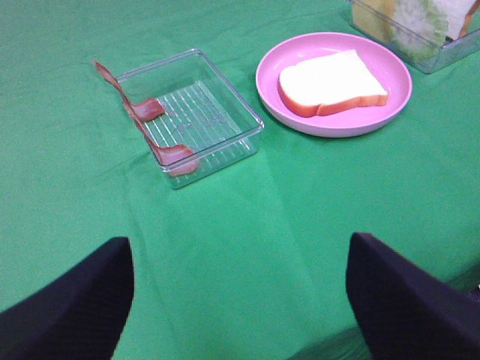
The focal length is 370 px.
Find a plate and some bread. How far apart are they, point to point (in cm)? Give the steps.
Plate: at (355, 121), depth ~ 49.3 cm
Bread: at (331, 84), depth ~ 51.1 cm
Difference in the image plane ~ 6.1 cm
Depth difference = 51.1 - 49.3 = 1.8 cm
Straight-line distance = sqrt(difference in the image plane**2 + depth difference**2) = sqrt(6.1**2 + 1.8**2) = 6.4 cm
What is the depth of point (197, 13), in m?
0.710
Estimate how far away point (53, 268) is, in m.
0.389
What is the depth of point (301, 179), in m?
0.444
